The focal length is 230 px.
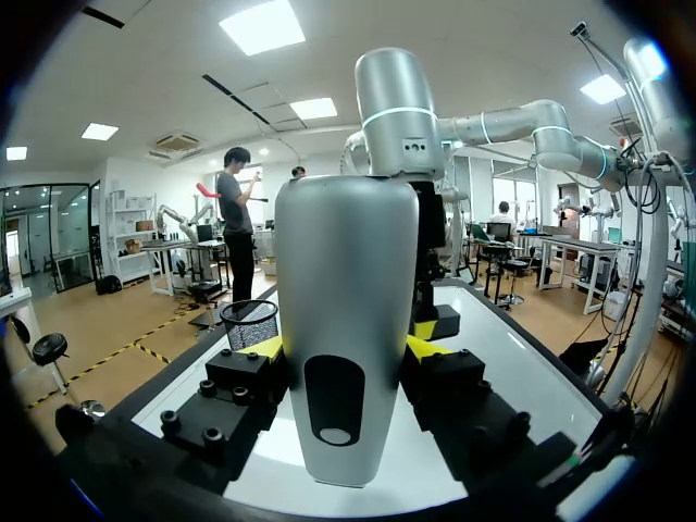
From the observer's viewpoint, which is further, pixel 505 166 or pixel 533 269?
pixel 505 166

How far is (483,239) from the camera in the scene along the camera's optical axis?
2.16 m

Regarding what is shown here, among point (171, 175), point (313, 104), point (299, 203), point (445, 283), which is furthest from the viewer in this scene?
point (171, 175)

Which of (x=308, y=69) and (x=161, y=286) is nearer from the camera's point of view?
(x=308, y=69)

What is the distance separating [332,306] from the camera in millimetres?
77

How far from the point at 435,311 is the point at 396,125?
219mm

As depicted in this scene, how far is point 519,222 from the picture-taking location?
3578 mm

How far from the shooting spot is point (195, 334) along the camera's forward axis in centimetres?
174.3

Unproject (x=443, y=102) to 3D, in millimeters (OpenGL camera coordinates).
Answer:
(1367, 2168, -2569)

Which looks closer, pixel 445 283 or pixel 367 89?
pixel 367 89

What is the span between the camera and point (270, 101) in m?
2.51

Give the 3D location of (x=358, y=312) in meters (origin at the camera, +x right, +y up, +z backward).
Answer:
(0.004, -0.020, -0.078)

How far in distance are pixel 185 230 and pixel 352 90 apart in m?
2.92

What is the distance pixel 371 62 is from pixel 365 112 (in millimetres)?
78

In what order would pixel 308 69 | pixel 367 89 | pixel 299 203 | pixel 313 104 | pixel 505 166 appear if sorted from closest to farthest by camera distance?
1. pixel 299 203
2. pixel 367 89
3. pixel 308 69
4. pixel 313 104
5. pixel 505 166

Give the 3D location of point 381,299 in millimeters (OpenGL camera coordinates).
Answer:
(12, -16, -79)

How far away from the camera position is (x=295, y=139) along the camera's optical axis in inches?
158.89

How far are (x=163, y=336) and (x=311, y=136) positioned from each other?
4.01 meters

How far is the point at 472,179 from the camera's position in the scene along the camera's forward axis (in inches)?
191.82

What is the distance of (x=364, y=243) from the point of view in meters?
0.07

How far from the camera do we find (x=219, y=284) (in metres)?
1.78

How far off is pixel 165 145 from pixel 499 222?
6.01 m

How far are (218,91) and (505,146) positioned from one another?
17.307 feet
